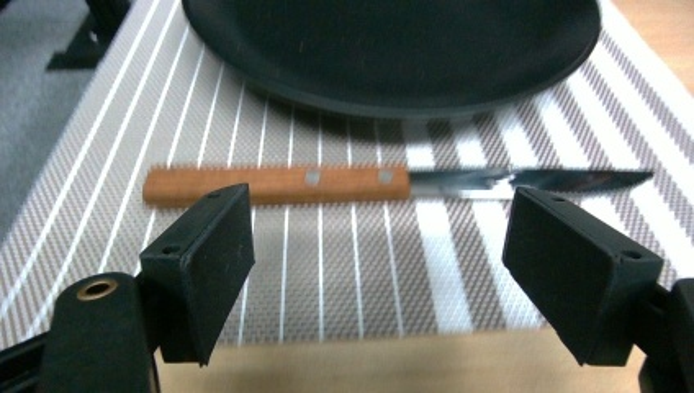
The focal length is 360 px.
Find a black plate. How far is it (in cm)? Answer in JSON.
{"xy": [362, 58], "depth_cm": 18.3}
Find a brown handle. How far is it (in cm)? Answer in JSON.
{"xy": [305, 184], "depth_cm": 13.2}
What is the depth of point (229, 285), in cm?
8.3
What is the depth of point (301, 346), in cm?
11.1
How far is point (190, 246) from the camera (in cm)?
6.7
